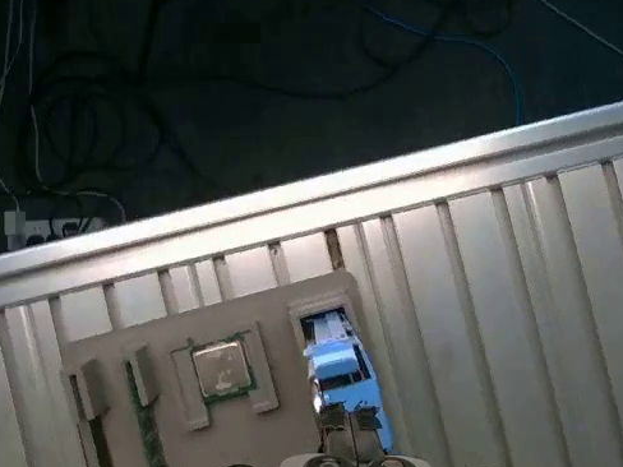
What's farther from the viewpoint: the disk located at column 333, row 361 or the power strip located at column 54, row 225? The power strip
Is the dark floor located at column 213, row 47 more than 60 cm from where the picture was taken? Yes
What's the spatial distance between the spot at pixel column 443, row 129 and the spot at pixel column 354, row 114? Roughly 21 cm
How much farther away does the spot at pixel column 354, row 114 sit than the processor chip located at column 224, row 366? Roughly 85 cm
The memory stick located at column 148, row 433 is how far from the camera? Roughly 32 cm
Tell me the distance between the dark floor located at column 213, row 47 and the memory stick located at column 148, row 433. Roughly 103 cm
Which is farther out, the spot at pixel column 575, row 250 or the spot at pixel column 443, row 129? The spot at pixel column 443, row 129
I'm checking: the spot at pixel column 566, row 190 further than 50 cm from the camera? No
